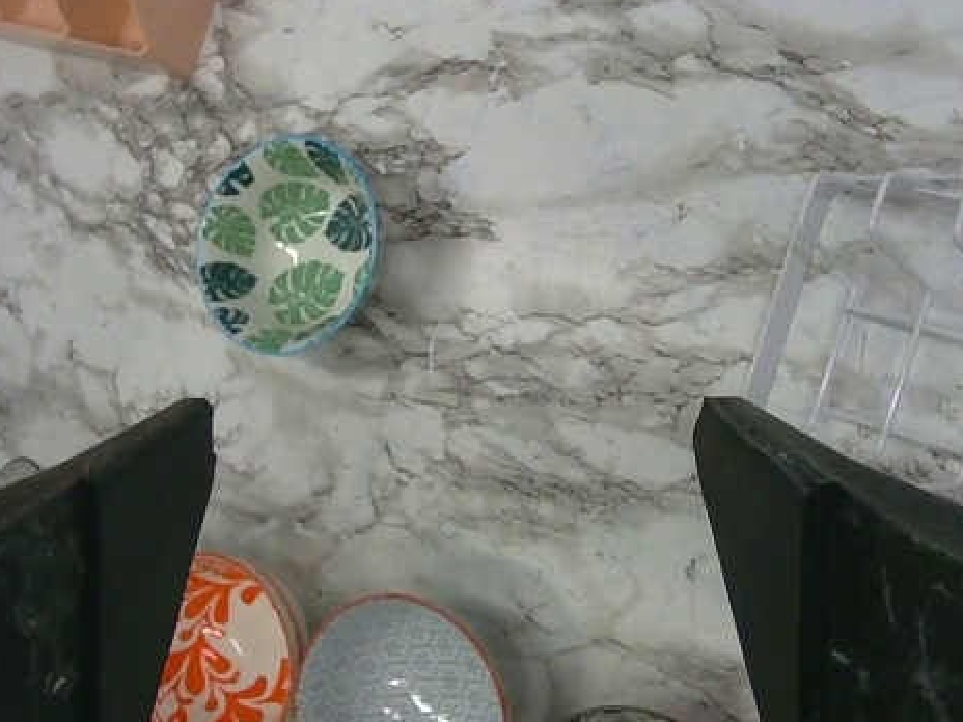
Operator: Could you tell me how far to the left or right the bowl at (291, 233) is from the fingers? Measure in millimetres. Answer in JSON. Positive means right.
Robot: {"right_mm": -112}
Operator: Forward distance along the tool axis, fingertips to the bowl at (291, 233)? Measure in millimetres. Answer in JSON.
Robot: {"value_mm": 277}
